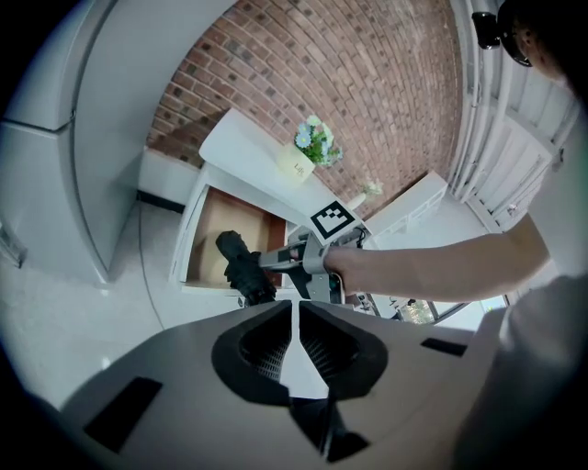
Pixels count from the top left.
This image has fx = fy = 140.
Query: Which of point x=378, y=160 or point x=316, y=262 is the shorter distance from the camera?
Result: point x=316, y=262
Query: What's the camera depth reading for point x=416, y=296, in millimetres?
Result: around 133mm
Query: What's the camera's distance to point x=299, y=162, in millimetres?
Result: around 378mm
